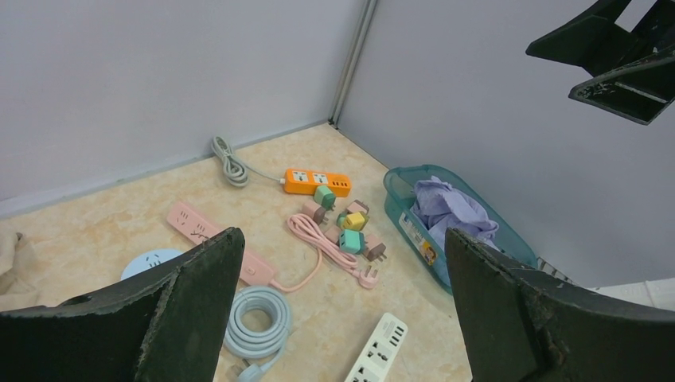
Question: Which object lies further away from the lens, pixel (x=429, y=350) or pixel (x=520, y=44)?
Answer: Pixel (x=520, y=44).

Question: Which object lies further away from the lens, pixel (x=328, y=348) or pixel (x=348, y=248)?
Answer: Pixel (x=348, y=248).

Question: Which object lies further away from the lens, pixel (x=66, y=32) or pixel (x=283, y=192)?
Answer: Pixel (x=283, y=192).

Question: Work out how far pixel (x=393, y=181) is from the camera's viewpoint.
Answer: 833 mm.

